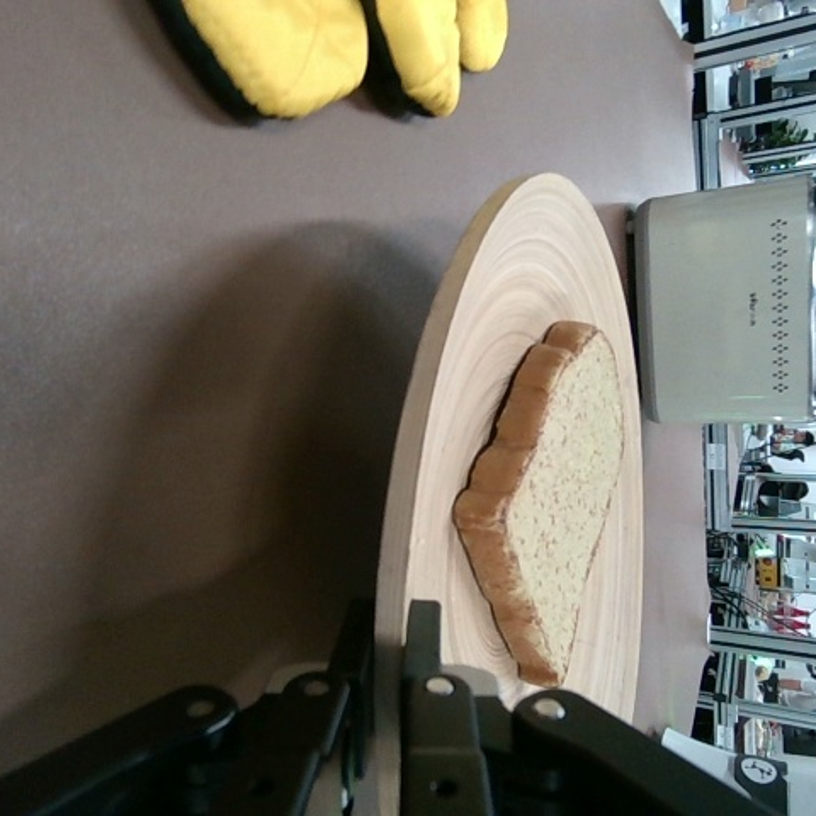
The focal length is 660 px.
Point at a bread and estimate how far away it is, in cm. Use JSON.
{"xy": [532, 509], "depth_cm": 23.7}
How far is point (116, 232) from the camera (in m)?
0.165
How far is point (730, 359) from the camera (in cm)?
67.4
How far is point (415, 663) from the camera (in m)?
0.131
